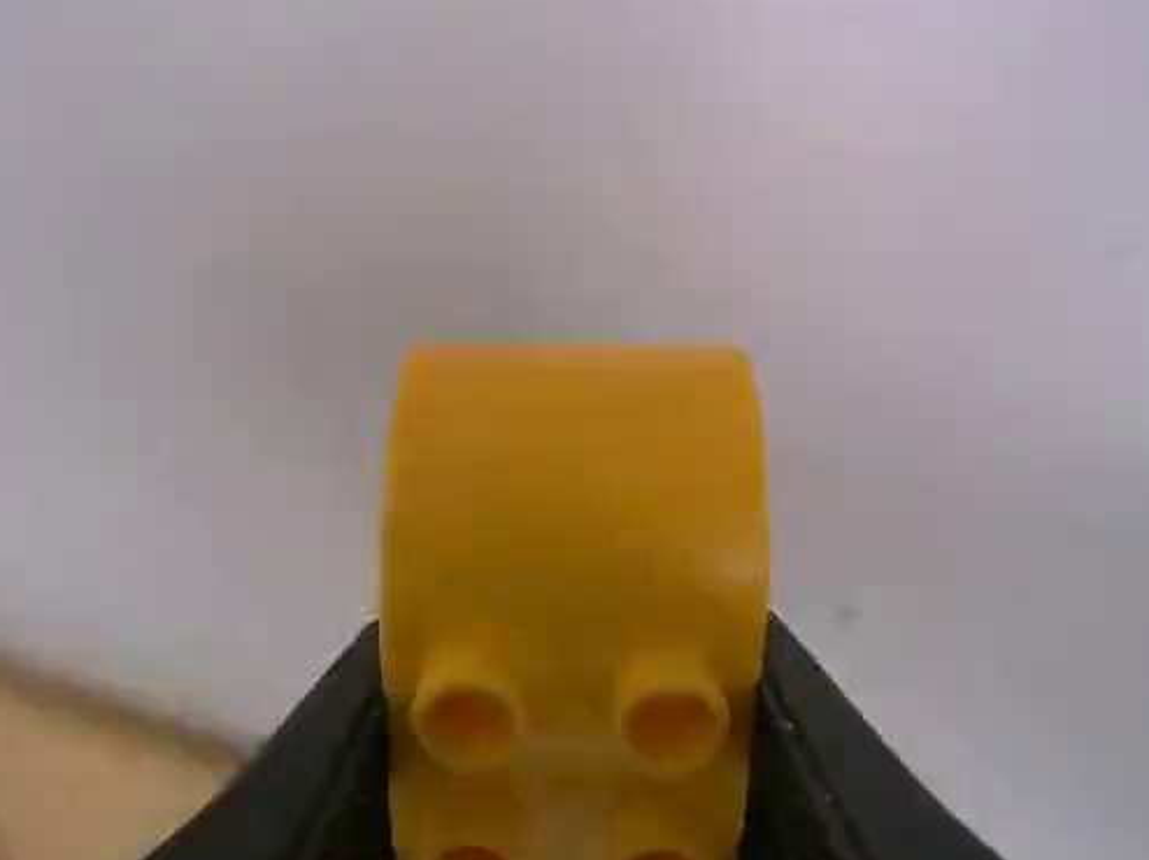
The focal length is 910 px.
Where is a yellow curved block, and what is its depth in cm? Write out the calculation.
Location: (575, 533)
Opposite edges: (382, 614), (766, 614)
Size in pixels = 766 - 382 = 384 px
Physical size ≈ 3.2 cm
Distance from the camera = focal length · physical size / size in pixels = 910 · 3.2 / 384 = 7.6 cm
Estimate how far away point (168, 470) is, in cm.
21.1
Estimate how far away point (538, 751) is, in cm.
7.7
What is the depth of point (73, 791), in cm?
25.0
